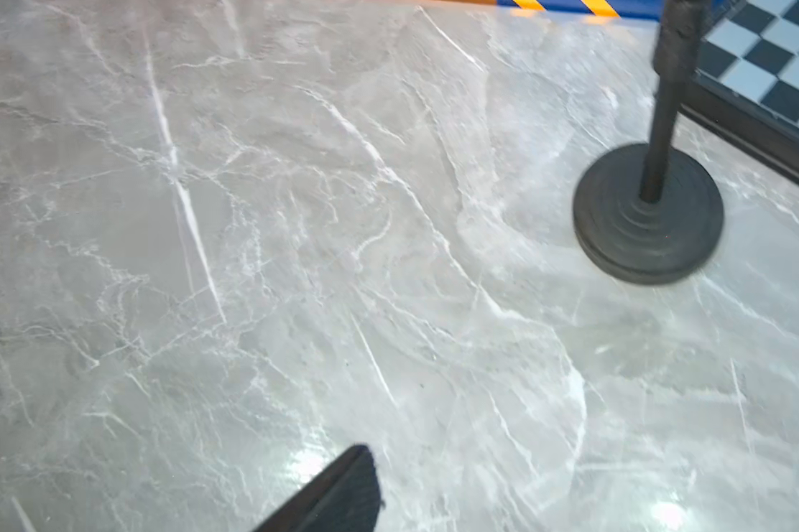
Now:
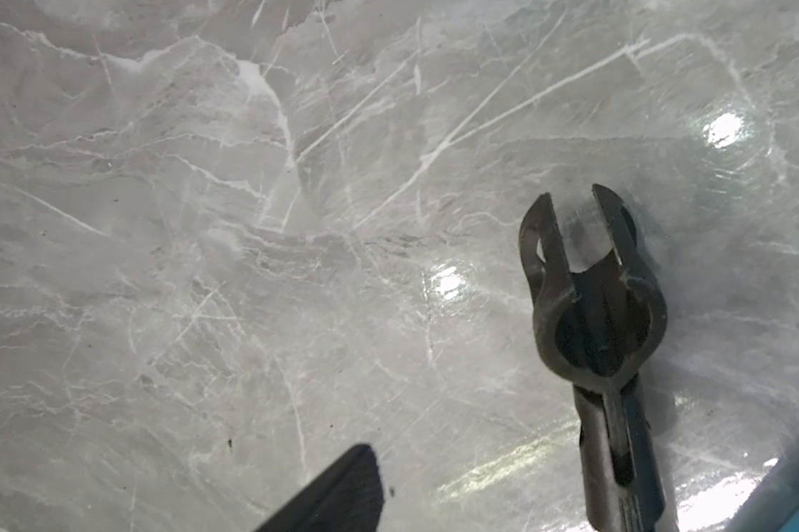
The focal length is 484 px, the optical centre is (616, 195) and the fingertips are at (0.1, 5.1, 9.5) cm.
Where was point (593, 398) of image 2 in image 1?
out of view
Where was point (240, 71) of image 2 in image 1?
[569, 374]
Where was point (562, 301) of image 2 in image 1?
out of view
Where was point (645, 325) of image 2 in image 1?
out of view
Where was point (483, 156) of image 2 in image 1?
out of view
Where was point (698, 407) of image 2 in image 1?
out of view
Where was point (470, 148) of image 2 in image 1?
out of view
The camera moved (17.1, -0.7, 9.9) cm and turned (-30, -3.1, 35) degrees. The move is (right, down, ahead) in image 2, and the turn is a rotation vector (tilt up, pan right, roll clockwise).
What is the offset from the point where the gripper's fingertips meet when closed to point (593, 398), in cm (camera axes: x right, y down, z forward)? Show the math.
In image 1: out of view, so can't triangulate
Estimated depth ≈ 13.8 cm
Right of the camera ≈ -0.7 cm
Down from the camera ≈ 5.4 cm
From the fingertips = (right, down, depth) − fingertips = (-0.7, 5.4, 13.8) − (0.1, 5.1, 9.5) = (-0.8, 0.3, 4.3) cm
Between the fingers? no
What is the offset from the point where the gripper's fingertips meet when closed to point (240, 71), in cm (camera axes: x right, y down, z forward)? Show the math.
In image 1: (569, 374)
Lens distortion: small
With the camera's turn undone = (569, 374) rotated by (30, 3.1, -35) degrees = (627, 114)
Parallax in x = 627 − 240 = 387 px
Pixels from centre = 627 − 616 = 11 px
Depth = (focal length × move right − pixels from centre × move ahead) / parallax = (484 × 17.1 − 11 × 9.9) / 387 = (8276.4 − 108.9) / 387 = 8167.5 / 387 = 21.1 cm
Right of the camera ≈ -16.4 cm
Down from the camera ≈ -5.1 cm
From the fingertips = (right, down, depth) − fingertips = (-16.4, -5.1, 21.1) − (0.1, 5.1, 9.5) = (-16.5, -10.2, 11.6) cm
Between the fingers? no
